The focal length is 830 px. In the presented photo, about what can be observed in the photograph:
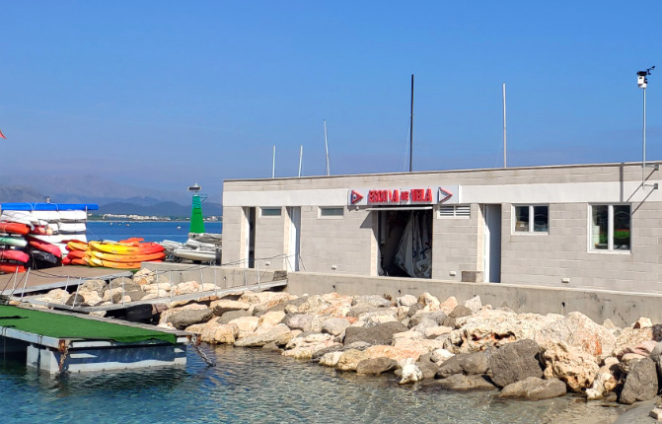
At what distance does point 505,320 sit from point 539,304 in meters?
1.95

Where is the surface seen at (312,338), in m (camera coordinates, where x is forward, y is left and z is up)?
(22.38, 0.49, -3.40)

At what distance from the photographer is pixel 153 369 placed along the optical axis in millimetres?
20697

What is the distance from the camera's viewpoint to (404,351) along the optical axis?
19.8 m

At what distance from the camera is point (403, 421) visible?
1492cm

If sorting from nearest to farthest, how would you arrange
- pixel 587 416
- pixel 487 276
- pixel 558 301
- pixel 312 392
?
1. pixel 587 416
2. pixel 312 392
3. pixel 558 301
4. pixel 487 276

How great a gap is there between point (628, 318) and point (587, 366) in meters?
4.04

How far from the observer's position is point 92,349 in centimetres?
2062

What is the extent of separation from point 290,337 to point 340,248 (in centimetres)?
609

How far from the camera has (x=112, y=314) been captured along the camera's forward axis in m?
27.5

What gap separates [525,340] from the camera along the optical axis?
58.6 ft

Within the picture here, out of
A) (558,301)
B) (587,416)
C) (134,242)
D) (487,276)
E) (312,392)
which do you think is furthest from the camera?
(134,242)

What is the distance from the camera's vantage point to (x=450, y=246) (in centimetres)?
2570

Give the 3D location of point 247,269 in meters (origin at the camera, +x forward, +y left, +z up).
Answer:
(30.24, 2.99, -2.09)

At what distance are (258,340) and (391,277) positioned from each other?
193 inches

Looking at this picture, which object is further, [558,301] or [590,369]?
[558,301]

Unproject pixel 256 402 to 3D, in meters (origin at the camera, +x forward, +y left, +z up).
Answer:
(16.75, 1.49, -3.82)

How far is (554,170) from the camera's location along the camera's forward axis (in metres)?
23.0

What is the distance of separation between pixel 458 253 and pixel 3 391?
1323cm

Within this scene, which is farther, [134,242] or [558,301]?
[134,242]

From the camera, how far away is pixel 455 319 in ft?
70.6

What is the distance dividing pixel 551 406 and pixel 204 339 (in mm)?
12047

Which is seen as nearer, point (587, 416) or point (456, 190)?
point (587, 416)
